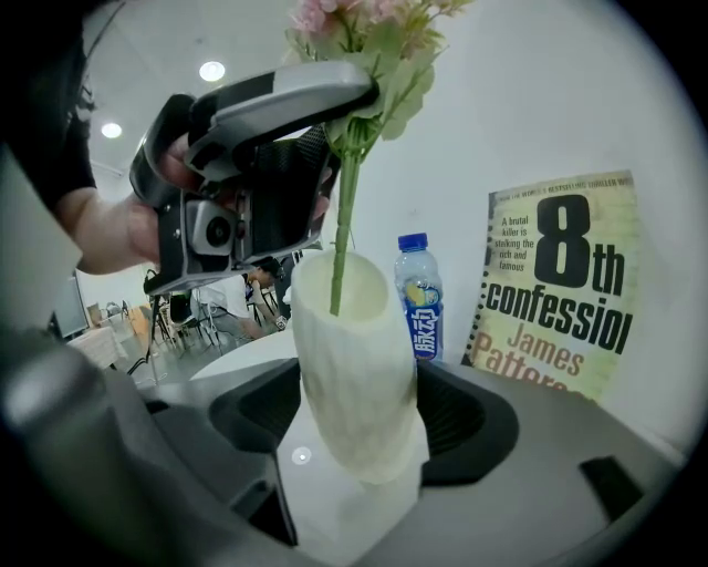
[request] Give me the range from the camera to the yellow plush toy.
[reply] No yellow plush toy in this image
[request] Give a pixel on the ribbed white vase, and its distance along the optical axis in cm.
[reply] (356, 366), 8.1 centimetres
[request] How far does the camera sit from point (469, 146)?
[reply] Roughly 19.1 centimetres
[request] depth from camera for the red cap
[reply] No red cap in view
